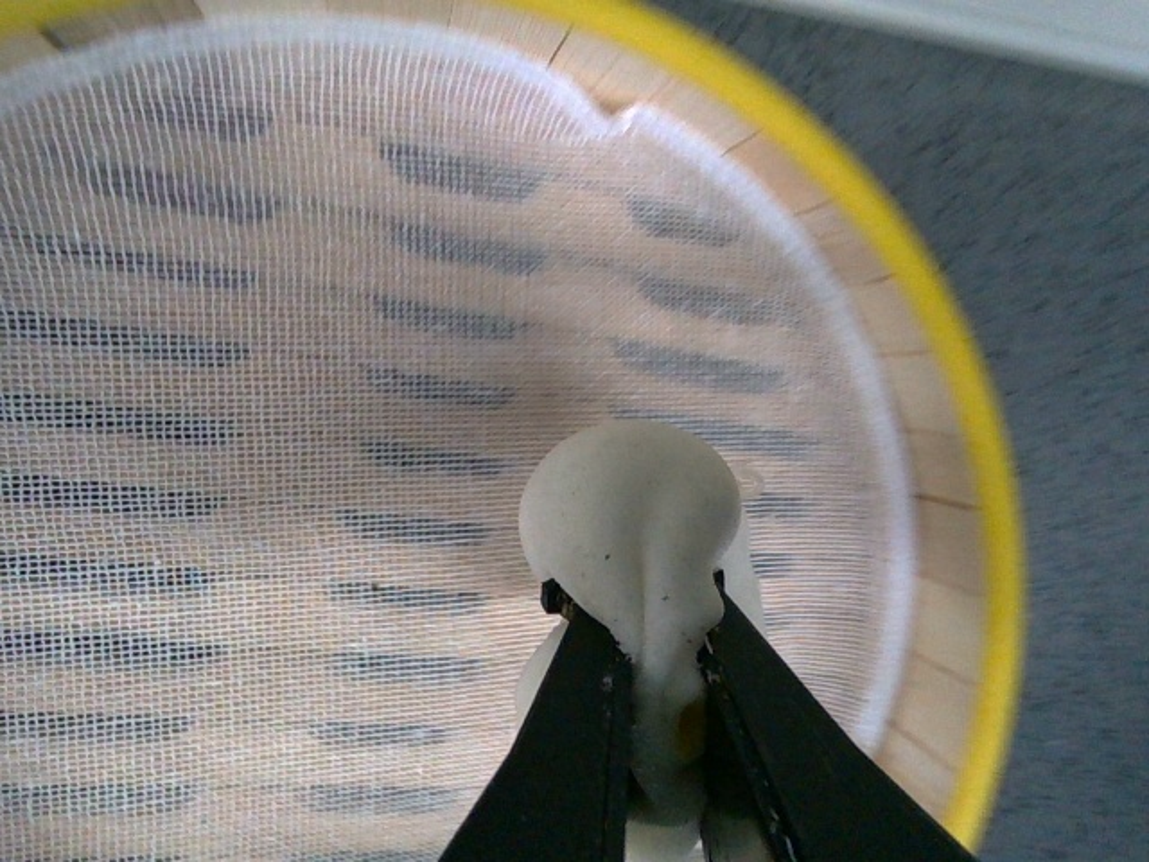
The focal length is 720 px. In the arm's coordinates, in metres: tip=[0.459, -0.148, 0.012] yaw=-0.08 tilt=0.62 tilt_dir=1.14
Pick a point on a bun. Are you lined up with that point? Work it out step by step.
Bun: pixel (629, 512)
Spot straight below the gripper: (646, 571)
Offset right in the image ≈ -0.009 m
Offset up in the image ≈ 0.009 m
Image right, in the arm's axes = (cos(yaw), sin(yaw)) = (cos(-0.08), sin(-0.08)) = (0.997, -0.080)
Image up, in the arm's axes = (-sin(yaw), cos(yaw)) = (0.080, 0.997)
Move = offset right × image right + offset up × image up = -0.009 × (0.997, -0.080) + 0.009 × (0.080, 0.997) = (-0.008, 0.010) m
Goal = tip + move = (0.459, -0.148) + (-0.008, 0.010) = (0.451, -0.138) m
Distance to move = √((-0.008)² + 0.010²) = 0.013 m
Lined up (within 0.02 m)? 0.013 < 0.02, so yes
